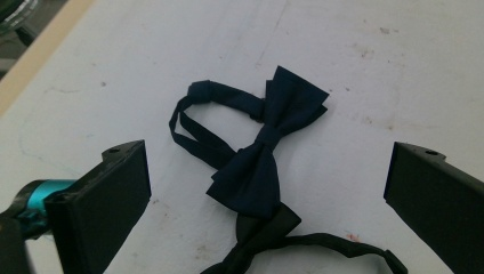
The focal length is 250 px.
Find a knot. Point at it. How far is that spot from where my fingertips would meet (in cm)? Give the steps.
Where the fingertips would meet: at (263, 153), depth ≈ 11.4 cm
Knot: at (269, 136), depth ≈ 18.7 cm
Ahead = object depth - fingertip depth = 18.7 - 11.4 = 7.3 cm
Right of the fingertips ≈ 1.1 cm
Down from the fingertips ≈ -0.8 cm
Total distance = √(ahead² + right² + down²) = √(7.3² + 1.1² + (-0.8)²) = 7.4 cm
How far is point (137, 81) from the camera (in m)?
0.254
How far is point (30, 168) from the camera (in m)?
0.235
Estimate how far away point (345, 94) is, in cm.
21.2
